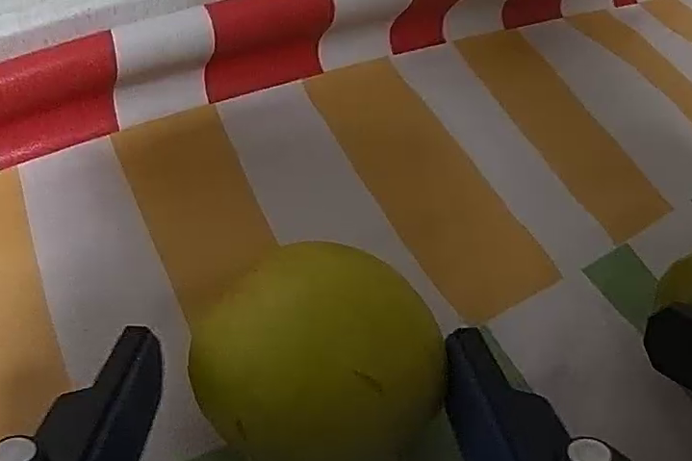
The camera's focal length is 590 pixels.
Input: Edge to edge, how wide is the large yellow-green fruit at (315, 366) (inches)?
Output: 1.8 inches
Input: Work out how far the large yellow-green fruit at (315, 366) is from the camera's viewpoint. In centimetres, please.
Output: 9.6 centimetres
